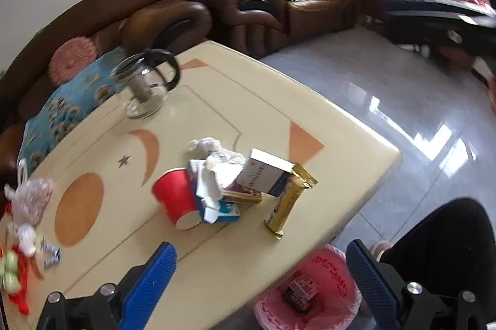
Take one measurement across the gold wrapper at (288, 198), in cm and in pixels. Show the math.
True size ≈ 10.3 cm
Opposite edges: (269, 229), (307, 171)
Size in pixels = √((307 − 269)² + (229 − 171)²) = 69 px
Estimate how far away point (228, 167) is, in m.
0.349
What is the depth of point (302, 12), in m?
1.194
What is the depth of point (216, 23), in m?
1.106
